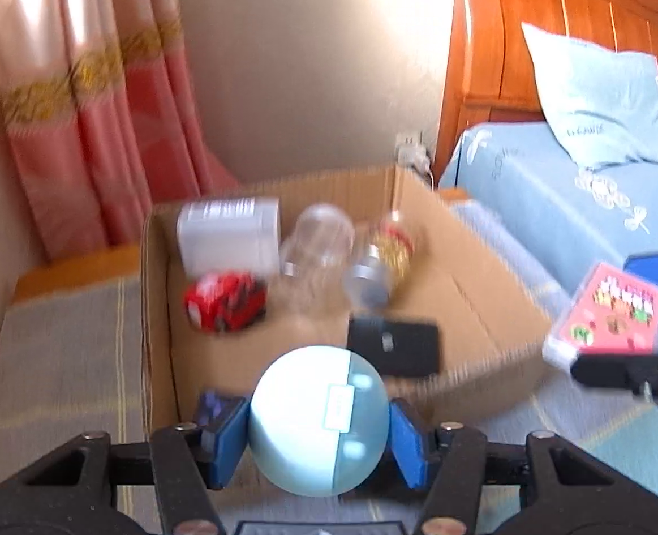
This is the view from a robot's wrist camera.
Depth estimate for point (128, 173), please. 18.9 inches or so.
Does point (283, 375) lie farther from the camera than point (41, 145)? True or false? false
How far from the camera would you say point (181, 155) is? 26.8 inches from the camera.
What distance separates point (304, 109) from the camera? It's roughly 42.5 inches from the lens.
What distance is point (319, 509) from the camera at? About 8.9 inches from the camera.
